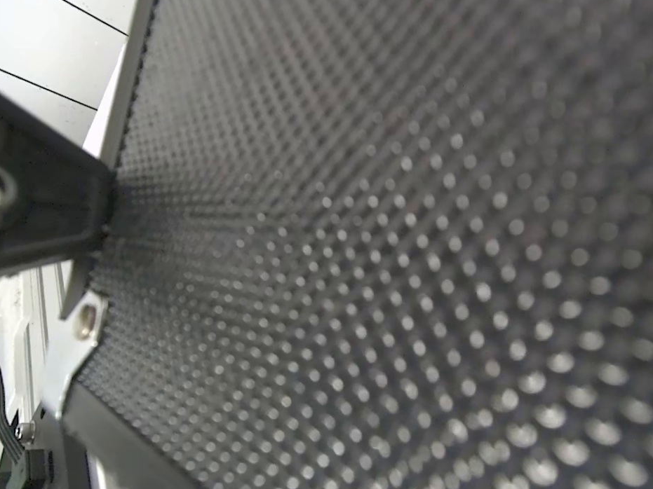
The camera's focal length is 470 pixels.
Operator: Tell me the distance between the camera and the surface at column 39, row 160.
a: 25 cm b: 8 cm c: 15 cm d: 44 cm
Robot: b: 8 cm
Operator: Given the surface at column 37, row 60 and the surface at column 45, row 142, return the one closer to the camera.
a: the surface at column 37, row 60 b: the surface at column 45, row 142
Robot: b: the surface at column 45, row 142
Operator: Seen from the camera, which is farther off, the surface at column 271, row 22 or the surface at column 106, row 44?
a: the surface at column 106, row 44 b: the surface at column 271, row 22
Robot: a: the surface at column 106, row 44
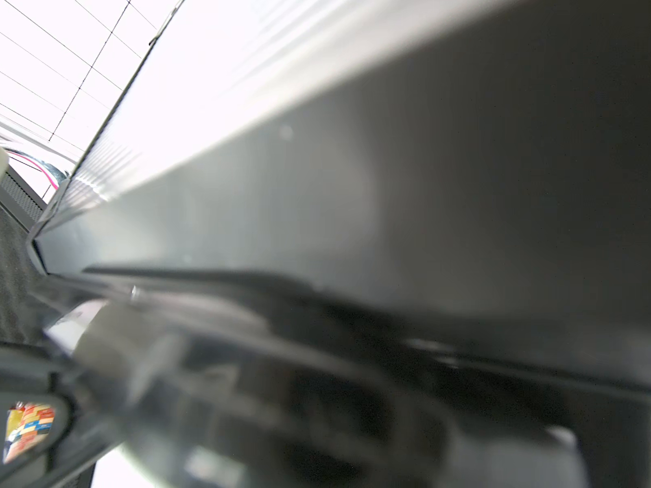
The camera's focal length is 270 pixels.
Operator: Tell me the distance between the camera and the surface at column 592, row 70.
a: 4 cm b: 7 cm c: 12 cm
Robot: a: 4 cm
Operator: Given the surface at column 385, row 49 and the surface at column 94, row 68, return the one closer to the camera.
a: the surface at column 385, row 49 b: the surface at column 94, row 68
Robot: a: the surface at column 385, row 49
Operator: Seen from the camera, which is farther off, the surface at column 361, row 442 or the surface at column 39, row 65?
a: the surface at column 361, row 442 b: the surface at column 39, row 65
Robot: b: the surface at column 39, row 65
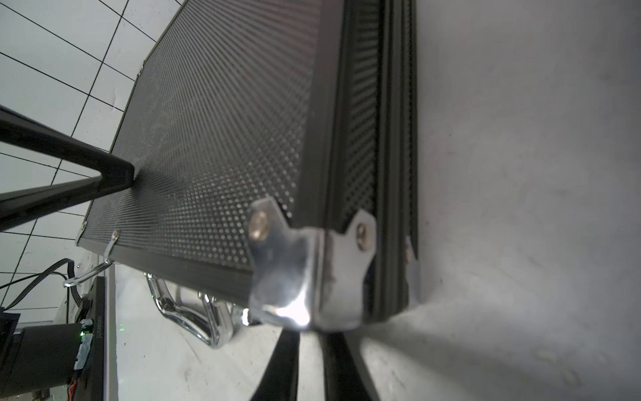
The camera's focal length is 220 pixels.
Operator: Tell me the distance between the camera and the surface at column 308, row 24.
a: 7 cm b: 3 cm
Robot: a: 7 cm
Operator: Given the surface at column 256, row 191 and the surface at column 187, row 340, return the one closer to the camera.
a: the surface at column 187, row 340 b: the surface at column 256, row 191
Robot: b: the surface at column 256, row 191
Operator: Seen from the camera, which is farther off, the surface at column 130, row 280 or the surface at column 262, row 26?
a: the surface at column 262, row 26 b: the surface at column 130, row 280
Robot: b: the surface at column 130, row 280
